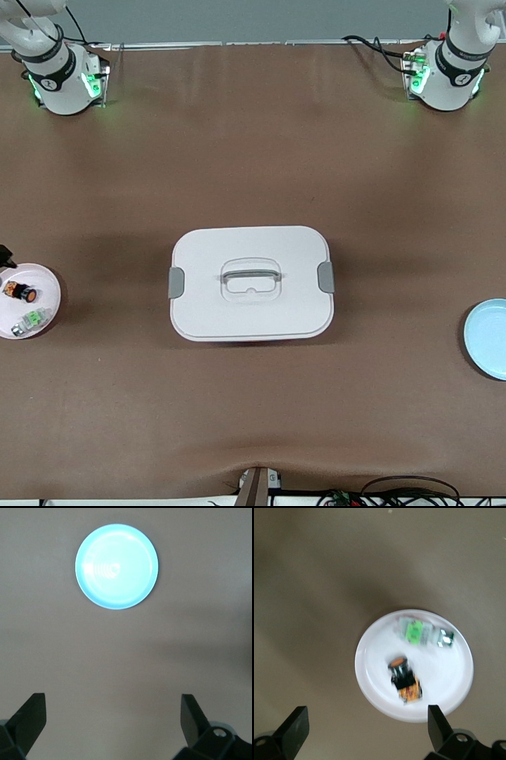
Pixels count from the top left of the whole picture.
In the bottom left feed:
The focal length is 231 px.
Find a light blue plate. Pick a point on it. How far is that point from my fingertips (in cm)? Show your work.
Where the fingertips would meet: at (113, 707), depth ≈ 16.4 cm
Light blue plate: at (117, 566), depth ≈ 52.3 cm
Forward = object depth - fingertip depth = 52.3 - 16.4 = 35.9 cm
Right of the fingertips ≈ -1.4 cm
Down from the fingertips ≈ -18.5 cm
Distance = √(forward² + right² + down²) = √(35.9² + (-1.4)² + (-18.5)²) = 40.4 cm
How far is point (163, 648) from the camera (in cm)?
54.7
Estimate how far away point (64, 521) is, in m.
0.521
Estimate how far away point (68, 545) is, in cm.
52.8
